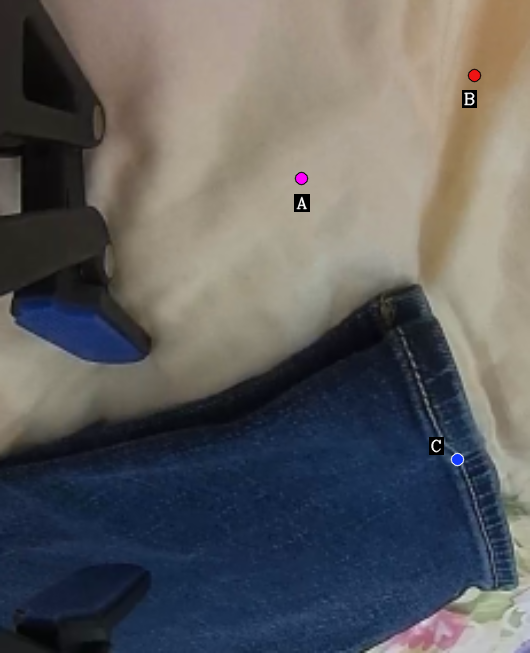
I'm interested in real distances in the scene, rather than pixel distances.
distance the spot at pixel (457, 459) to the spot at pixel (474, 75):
11 centimetres.
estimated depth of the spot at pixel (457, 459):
18 centimetres.
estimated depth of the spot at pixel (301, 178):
12 centimetres.
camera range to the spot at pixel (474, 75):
12 centimetres.
